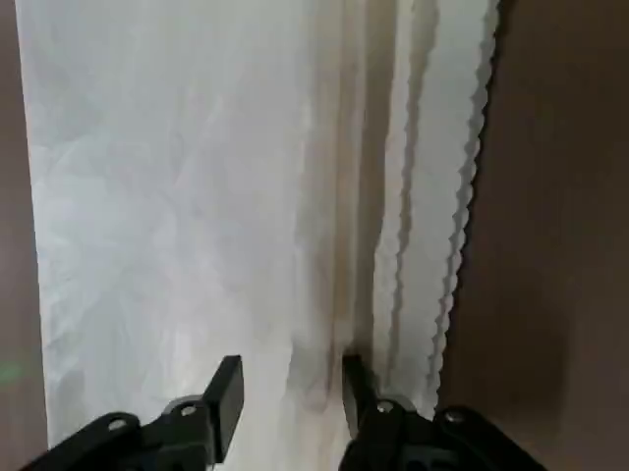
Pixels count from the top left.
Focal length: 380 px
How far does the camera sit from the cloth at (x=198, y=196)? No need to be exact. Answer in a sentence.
The camera is 203 millimetres from the cloth at (x=198, y=196).
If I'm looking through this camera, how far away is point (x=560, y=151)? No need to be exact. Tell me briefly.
Close to 101 millimetres.
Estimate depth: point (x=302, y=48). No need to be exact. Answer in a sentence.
It's about 149 millimetres away.
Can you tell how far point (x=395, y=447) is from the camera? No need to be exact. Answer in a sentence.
The depth is 83 millimetres.
